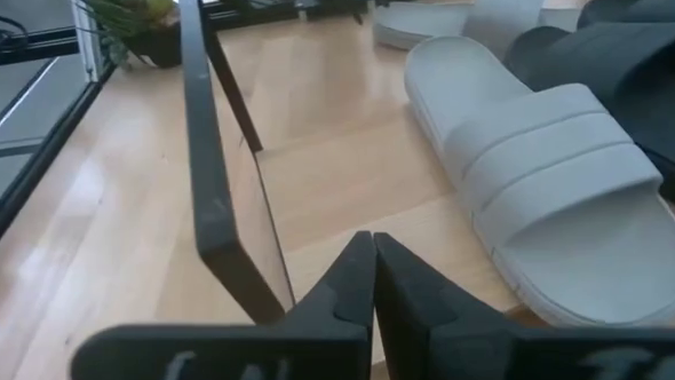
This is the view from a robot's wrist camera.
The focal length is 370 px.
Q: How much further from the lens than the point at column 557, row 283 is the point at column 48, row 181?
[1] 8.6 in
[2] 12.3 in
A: 1
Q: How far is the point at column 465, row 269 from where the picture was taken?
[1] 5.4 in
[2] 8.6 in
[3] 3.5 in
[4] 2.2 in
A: 2
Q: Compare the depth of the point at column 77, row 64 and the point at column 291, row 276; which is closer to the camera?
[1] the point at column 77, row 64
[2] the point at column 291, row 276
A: 2
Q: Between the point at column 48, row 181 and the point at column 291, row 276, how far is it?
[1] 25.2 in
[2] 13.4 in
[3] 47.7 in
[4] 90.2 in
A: 2
